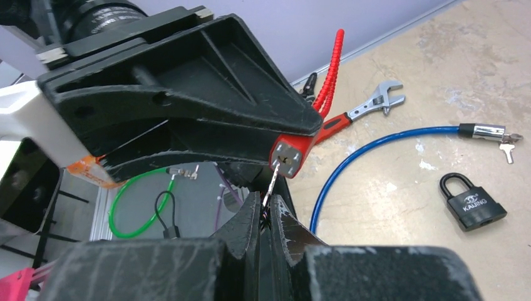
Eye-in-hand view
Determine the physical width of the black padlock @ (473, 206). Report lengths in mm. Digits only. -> 56
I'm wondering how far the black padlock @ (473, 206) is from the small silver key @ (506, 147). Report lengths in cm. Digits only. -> 12.7
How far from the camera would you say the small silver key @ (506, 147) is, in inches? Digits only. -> 16.9
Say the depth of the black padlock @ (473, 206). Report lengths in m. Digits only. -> 0.388
